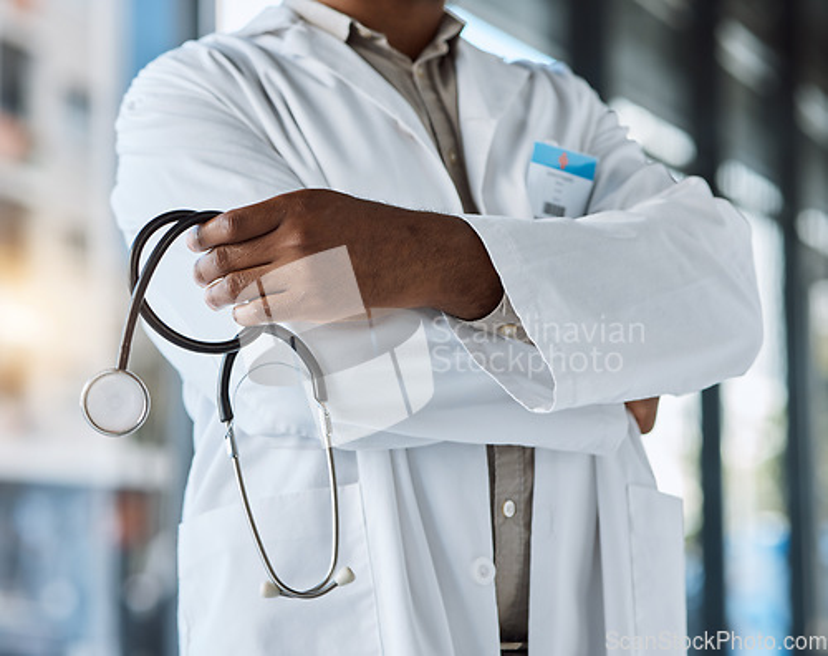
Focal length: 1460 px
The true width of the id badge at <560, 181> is 60mm.
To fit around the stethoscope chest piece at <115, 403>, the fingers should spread 44mm.
